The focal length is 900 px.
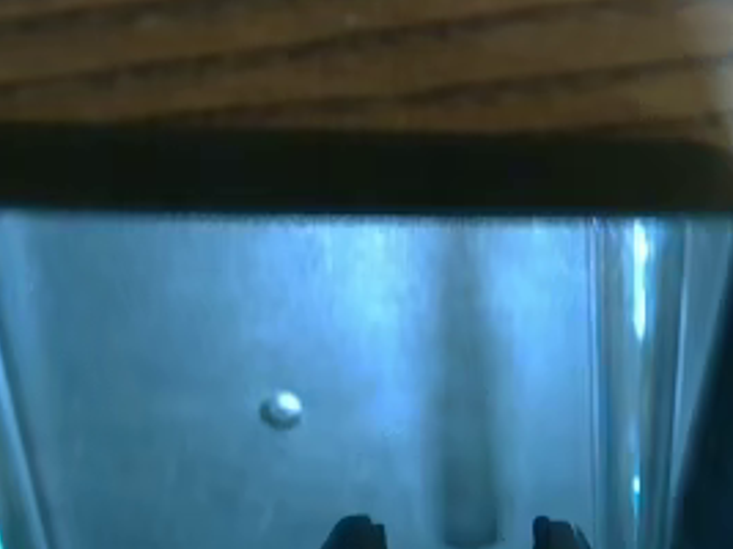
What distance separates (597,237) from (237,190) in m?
0.066

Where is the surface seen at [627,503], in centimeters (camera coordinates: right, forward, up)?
(5.4, 18.0, -4.7)

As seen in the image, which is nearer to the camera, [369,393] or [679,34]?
[679,34]

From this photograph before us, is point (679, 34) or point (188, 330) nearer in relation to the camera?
point (679, 34)

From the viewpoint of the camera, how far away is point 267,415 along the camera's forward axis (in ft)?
0.576

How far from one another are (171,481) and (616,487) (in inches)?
3.54

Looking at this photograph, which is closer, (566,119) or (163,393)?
(566,119)

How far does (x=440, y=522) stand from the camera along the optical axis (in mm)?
187

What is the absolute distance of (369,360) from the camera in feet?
0.551

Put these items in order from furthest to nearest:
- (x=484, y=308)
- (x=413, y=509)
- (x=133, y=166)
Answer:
1. (x=413, y=509)
2. (x=484, y=308)
3. (x=133, y=166)

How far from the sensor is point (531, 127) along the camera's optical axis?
14.6cm

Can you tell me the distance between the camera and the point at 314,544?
0.192m

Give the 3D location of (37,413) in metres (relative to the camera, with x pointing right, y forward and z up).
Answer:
(-0.062, 0.178, -0.027)

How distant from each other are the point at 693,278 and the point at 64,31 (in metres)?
0.110

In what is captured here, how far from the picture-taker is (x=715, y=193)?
0.117 meters

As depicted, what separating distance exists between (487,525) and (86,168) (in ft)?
0.358

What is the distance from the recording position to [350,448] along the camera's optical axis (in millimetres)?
178

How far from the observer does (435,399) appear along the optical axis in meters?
0.171

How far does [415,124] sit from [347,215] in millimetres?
44

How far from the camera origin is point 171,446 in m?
0.181

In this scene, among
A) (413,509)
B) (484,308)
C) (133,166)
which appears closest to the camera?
(133,166)

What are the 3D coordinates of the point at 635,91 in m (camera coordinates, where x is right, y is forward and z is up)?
(0.043, 0.142, 0.029)

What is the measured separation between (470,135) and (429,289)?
29 millimetres
